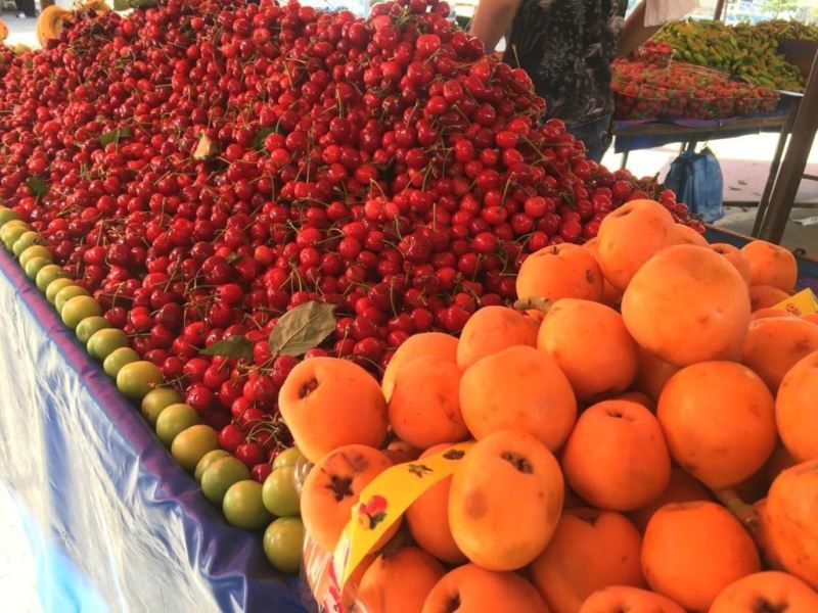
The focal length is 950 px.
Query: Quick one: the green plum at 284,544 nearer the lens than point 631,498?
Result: No.
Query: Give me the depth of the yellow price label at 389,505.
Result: Around 36.2 cm.
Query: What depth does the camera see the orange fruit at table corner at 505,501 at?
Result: Around 35.0 cm.
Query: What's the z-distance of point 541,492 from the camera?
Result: Around 35.1 cm.
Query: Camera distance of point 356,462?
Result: Around 39.2 cm.
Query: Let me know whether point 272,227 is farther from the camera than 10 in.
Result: Yes.
